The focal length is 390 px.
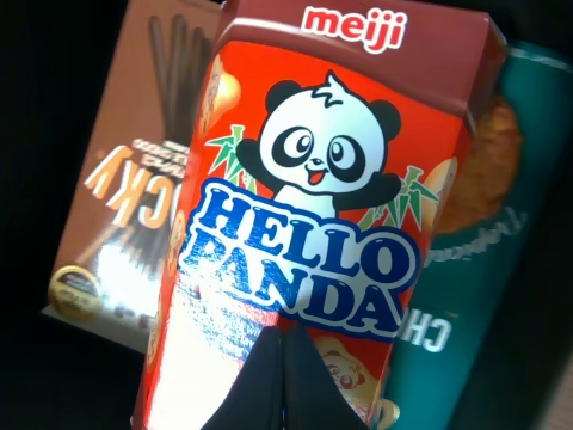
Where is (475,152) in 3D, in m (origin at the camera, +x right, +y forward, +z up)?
(0.063, 0.129, 0.021)

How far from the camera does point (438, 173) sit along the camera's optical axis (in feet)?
0.332

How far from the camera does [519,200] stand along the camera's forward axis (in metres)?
0.132

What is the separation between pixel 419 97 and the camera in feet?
0.330

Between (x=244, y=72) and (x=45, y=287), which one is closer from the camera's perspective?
(x=244, y=72)

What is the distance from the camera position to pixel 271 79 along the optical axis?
4.12 inches

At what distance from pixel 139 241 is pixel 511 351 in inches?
5.49

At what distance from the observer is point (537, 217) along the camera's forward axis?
13.2 cm

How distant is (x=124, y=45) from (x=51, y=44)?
28 millimetres

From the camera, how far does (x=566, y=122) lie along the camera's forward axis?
0.417ft

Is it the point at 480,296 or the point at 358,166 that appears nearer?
the point at 358,166

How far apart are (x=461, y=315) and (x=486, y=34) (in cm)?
9.1

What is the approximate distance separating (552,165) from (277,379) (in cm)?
11.8

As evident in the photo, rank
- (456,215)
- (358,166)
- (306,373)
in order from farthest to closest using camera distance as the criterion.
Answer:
(456,215) > (358,166) > (306,373)

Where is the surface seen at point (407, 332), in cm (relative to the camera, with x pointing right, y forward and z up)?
(4.3, 13.9, -4.2)

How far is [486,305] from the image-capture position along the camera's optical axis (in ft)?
0.448

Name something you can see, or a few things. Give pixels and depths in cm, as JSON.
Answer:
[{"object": "small teal carton", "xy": [473, 263], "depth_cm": 13.5}, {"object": "red Hello Panda box", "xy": [306, 215], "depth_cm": 10.3}, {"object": "brown stick-biscuit box", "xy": [140, 203], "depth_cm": 15.6}]

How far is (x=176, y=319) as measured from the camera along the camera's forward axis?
10.7 cm
